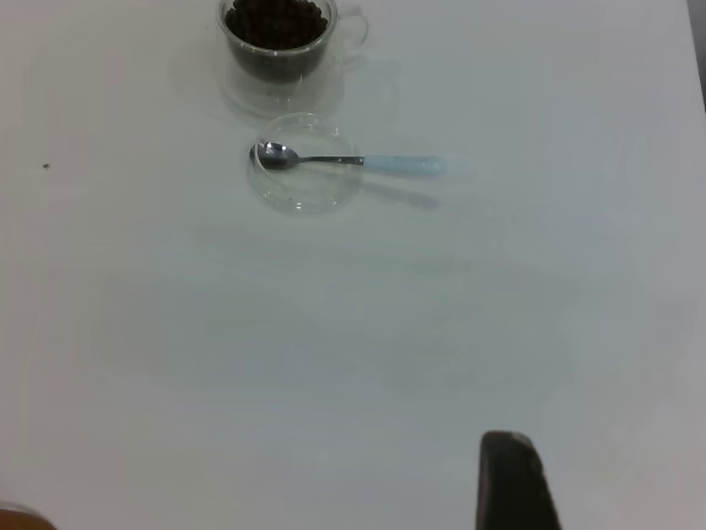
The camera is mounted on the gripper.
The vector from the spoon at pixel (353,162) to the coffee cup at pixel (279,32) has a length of 11.0cm.
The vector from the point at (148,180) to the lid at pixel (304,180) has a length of 11.5cm.
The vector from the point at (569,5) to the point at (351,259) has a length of 34.1cm.
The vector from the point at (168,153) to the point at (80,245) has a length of 9.8cm.
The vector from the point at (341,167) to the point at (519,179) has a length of 13.8cm.
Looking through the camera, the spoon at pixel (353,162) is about 57.9cm away.
